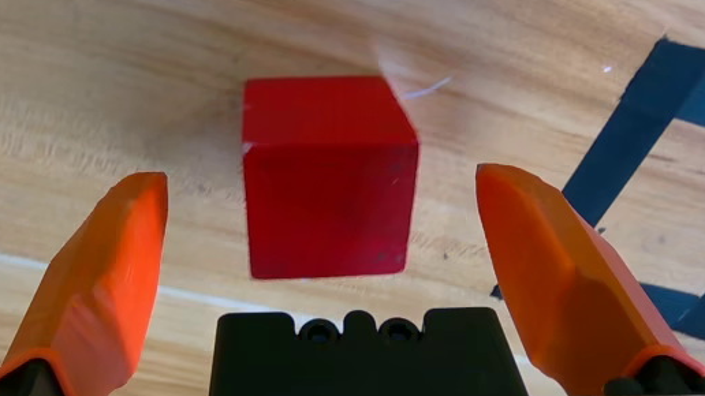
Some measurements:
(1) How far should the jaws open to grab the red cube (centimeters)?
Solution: Roughly 3.8 cm
